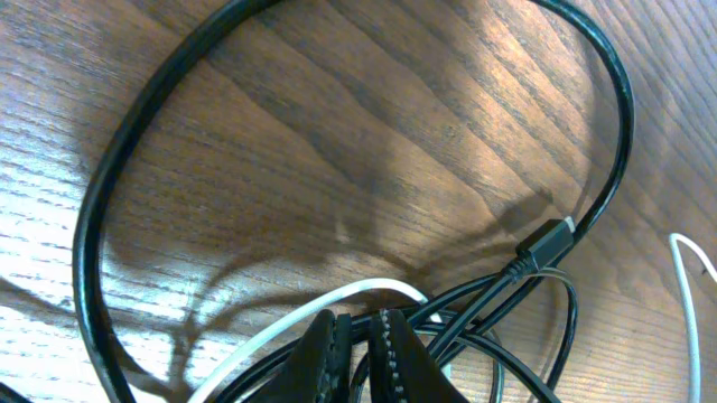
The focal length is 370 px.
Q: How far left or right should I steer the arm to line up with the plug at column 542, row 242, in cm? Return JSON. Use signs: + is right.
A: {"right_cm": 6.5}
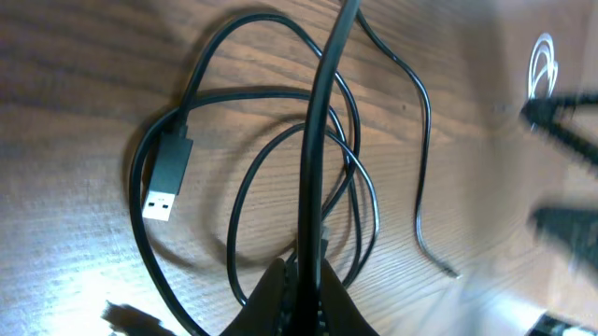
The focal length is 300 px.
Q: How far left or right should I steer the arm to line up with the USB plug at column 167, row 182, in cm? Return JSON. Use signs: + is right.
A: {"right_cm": -6.1}
